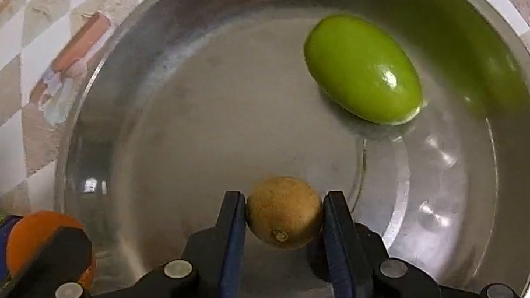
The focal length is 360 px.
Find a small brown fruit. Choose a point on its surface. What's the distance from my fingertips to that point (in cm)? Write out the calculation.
Where the fingertips would meet: pixel (282, 209), depth ~ 12.9 cm
Small brown fruit: pixel (283, 217), depth ~ 10.9 cm
Ahead = object depth - fingertip depth = 10.9 - 12.9 = -2.0 cm
Right of the fingertips ~ 0.0 cm
Down from the fingertips ~ -0.3 cm
Total distance = sqrt(ahead**2 + right**2 + down**2) = sqrt((-2.0)**2 + 0.0**2 + (-0.3)**2) = 2.0 cm
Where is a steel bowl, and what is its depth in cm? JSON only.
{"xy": [504, 223], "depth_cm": 11.8}
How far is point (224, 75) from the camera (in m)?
0.186
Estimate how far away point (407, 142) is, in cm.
15.0
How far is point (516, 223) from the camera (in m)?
0.111
